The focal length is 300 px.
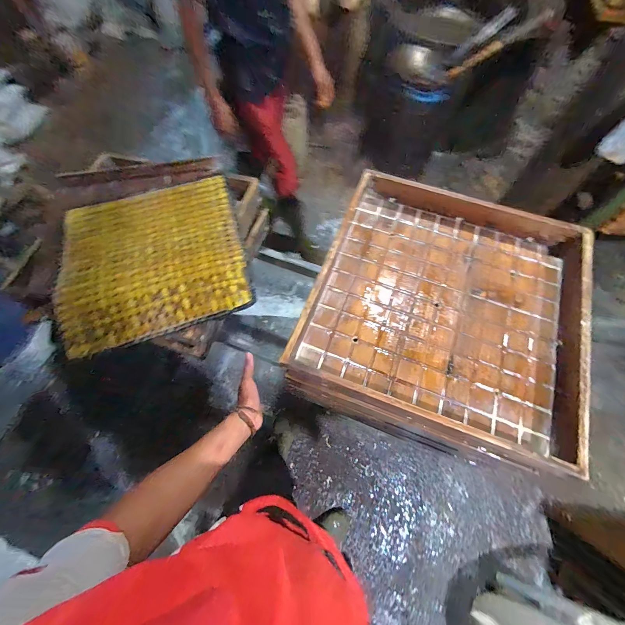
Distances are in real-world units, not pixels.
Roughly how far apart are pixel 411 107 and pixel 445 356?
6.557ft

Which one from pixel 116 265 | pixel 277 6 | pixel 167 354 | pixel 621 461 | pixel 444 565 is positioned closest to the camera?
pixel 116 265

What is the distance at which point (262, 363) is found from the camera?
1430mm

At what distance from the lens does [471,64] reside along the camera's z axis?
5.009 feet

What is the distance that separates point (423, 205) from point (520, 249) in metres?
0.27

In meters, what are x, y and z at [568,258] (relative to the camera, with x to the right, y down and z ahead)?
(0.633, -0.134, 0.741)

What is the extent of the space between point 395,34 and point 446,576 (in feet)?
9.26

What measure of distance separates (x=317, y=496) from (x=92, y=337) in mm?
1071

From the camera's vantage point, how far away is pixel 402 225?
79.8 centimetres

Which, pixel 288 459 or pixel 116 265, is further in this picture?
pixel 288 459

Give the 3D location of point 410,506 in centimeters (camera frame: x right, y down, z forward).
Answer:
(41.9, 83.2, 128.3)

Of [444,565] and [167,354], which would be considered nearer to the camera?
[167,354]

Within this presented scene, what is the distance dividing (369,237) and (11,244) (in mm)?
1867

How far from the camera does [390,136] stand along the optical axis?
213.1cm

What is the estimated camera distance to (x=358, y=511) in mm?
1263

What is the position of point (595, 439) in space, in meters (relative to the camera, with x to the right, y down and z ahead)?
(1.588, 0.713, 1.681)

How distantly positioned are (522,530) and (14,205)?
274.5cm

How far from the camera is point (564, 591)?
3.835 feet

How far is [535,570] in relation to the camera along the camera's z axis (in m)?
1.21

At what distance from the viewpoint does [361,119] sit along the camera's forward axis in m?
2.08

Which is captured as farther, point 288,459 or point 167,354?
point 288,459

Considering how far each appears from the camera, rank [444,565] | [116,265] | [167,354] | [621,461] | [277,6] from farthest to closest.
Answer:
[621,461]
[444,565]
[277,6]
[167,354]
[116,265]

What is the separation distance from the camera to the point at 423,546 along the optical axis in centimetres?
123.8
